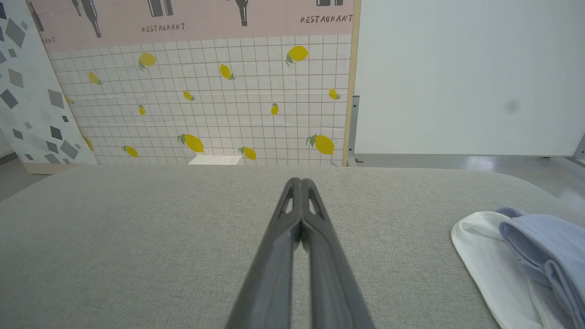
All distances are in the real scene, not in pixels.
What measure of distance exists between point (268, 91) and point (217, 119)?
25.6 cm

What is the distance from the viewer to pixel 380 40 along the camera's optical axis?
90.4cm

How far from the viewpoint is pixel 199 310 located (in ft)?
0.705

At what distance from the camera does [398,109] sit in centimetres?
102.4

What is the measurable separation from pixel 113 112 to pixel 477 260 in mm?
1323

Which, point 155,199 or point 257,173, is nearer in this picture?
point 155,199

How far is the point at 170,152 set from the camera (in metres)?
1.081

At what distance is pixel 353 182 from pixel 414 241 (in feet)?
0.500

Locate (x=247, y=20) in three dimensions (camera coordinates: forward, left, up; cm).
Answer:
(78.8, 16.1, 50.6)

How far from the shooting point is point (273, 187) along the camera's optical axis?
0.398 m

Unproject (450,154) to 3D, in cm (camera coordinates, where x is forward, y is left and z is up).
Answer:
(109.7, -76.9, 4.7)

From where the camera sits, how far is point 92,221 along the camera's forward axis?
330 mm

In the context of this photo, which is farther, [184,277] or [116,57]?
[116,57]

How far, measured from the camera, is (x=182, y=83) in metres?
0.913

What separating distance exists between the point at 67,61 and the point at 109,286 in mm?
1158

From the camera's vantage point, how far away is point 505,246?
26.5cm

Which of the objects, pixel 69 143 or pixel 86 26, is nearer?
pixel 86 26
